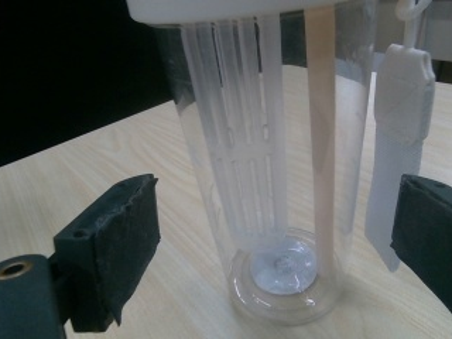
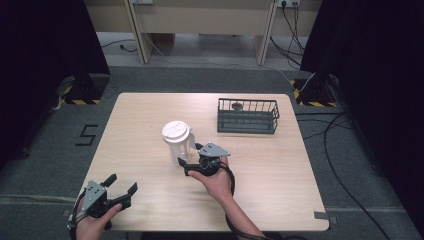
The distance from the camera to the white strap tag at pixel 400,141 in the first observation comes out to 11 centimeters.
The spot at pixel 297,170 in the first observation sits 11 centimeters from the camera.
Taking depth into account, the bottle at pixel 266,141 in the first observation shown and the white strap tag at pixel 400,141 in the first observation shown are 5 centimeters apart.
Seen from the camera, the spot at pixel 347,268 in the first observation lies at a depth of 16 centimeters.
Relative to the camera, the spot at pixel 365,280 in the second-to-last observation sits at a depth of 17 centimeters.
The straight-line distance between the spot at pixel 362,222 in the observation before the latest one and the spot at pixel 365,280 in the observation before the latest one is 5 centimeters.
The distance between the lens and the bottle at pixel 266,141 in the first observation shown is 10 centimeters.
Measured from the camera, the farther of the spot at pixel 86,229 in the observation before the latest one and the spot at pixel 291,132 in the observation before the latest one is the spot at pixel 291,132 in the observation before the latest one.
